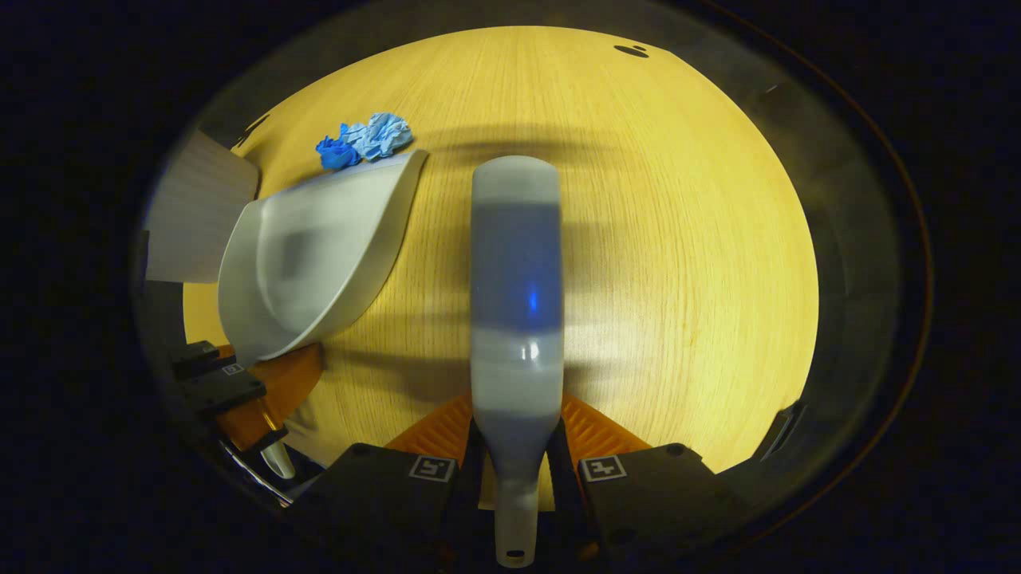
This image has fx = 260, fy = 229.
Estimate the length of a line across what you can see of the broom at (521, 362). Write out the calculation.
Physical size ≈ 3.6 cm
Edge pixels: (471, 362), (562, 362)
Apparent size = 562 - 471 = 91 px
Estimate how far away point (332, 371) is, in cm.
15.7
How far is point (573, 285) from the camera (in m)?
0.139
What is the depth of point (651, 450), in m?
0.069
